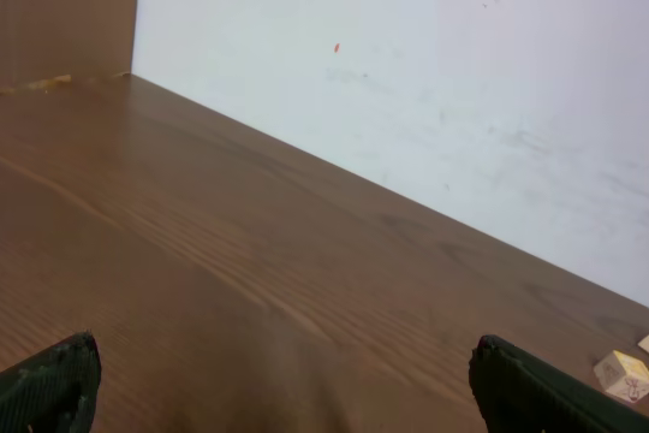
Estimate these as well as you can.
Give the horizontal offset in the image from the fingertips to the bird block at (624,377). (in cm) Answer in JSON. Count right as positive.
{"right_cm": 31.9}

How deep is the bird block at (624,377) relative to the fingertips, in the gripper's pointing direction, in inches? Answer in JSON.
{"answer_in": 7.5}

